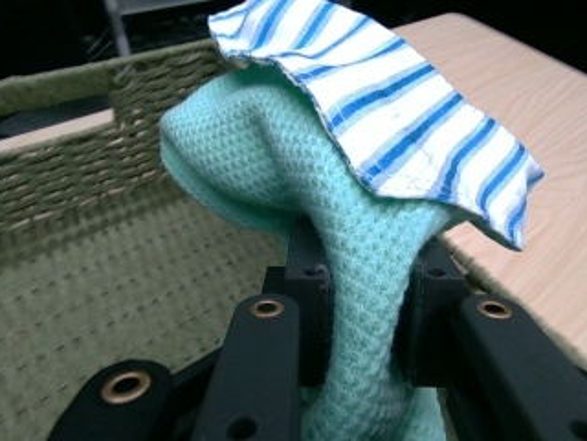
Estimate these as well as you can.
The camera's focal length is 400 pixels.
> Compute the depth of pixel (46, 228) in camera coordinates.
324 millimetres from the camera.
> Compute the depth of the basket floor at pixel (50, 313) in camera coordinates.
278 millimetres from the camera.
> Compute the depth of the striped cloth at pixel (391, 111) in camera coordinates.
100 millimetres from the camera.
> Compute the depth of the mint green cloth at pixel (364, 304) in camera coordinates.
79 millimetres from the camera.
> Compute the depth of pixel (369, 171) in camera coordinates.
85 millimetres from the camera.
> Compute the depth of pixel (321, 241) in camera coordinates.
88 millimetres from the camera.
